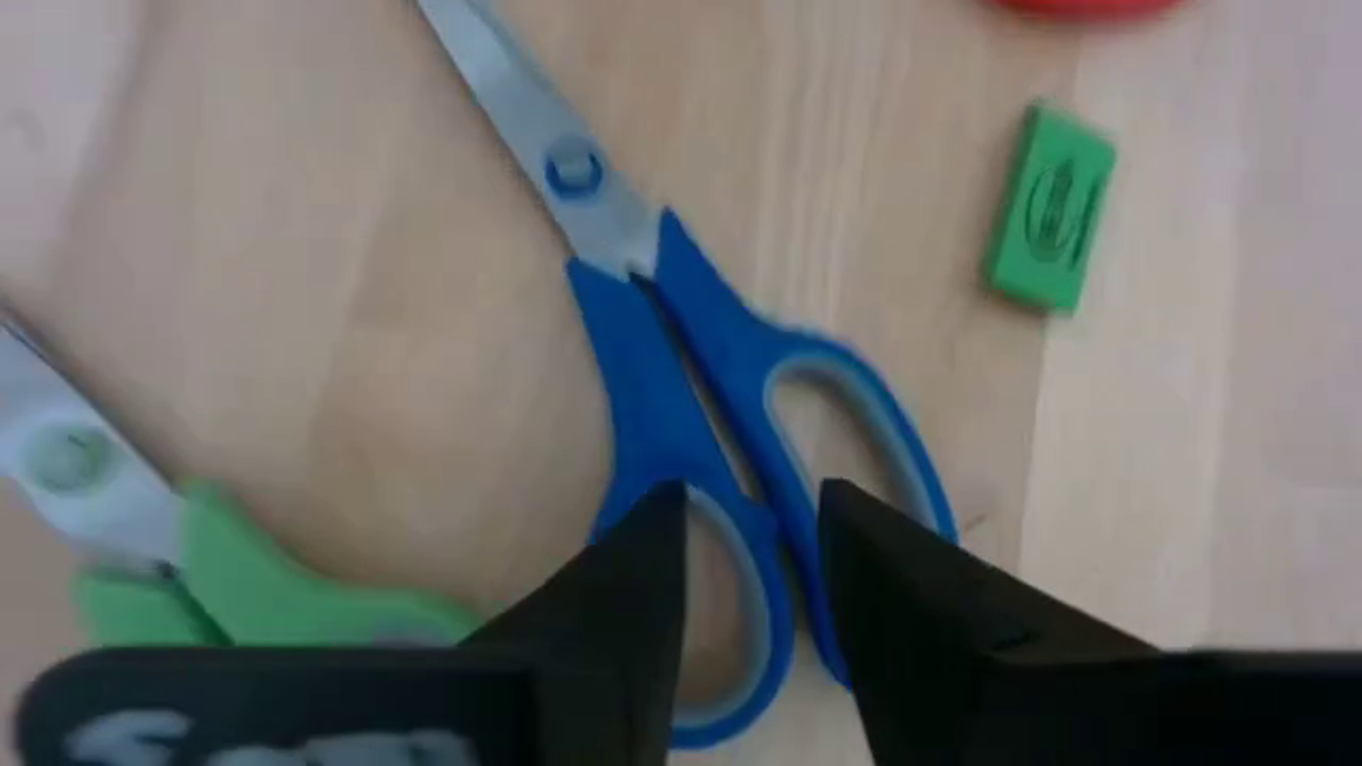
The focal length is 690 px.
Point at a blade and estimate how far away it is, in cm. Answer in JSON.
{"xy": [603, 213], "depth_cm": 13.5}
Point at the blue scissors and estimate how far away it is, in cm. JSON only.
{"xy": [645, 279], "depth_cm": 13.3}
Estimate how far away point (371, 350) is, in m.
0.127
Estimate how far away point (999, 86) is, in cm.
15.9
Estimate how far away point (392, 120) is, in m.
0.134
